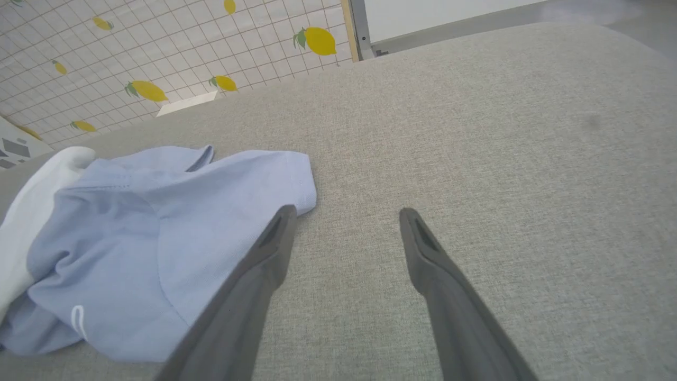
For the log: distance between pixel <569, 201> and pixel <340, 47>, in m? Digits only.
0.750
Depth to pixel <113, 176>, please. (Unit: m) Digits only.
0.182
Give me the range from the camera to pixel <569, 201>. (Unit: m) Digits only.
0.171
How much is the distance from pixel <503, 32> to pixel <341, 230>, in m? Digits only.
0.329
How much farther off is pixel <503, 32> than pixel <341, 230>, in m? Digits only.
0.134
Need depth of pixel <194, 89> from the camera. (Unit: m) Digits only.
0.841
